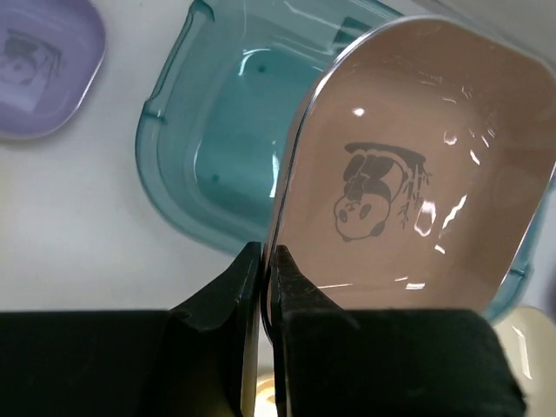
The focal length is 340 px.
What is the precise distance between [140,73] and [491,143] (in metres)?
0.312

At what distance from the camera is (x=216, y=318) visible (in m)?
0.071

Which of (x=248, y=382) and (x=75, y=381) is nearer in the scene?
(x=75, y=381)

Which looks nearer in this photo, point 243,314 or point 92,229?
point 243,314

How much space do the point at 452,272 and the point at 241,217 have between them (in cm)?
21.3

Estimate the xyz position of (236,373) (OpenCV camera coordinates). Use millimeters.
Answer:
(-8, 31, 66)

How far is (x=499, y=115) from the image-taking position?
0.162 m

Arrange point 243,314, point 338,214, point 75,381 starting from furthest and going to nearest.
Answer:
point 338,214 > point 243,314 > point 75,381

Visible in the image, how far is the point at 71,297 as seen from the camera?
0.312 meters

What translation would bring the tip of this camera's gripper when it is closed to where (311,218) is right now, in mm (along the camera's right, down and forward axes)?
(20, -14, 7)

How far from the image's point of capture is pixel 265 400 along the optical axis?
341 mm

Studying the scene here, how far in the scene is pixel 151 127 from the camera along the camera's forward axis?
0.253 m

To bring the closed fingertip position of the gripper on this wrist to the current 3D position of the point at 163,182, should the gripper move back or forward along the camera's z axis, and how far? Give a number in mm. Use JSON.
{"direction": "forward", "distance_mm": 108}

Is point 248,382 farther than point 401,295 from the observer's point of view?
No

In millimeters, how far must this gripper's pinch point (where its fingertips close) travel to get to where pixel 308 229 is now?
22

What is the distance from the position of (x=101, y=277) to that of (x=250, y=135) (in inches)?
7.86

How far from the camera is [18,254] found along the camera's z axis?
305 mm

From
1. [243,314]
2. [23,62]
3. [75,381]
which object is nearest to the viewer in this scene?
[75,381]

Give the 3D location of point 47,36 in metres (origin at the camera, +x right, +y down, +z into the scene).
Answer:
(-0.219, -0.166, 0.316)

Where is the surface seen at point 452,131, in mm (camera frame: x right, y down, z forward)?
(85, -40, 167)

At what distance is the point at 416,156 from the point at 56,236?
0.315 meters

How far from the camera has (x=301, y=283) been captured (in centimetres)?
9.7

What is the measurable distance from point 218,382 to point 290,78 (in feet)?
1.146

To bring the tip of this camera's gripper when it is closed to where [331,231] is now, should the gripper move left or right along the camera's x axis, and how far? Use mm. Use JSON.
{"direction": "right", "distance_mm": 30}

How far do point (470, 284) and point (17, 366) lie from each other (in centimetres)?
19.0

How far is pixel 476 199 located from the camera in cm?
17.6

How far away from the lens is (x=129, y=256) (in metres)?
0.323
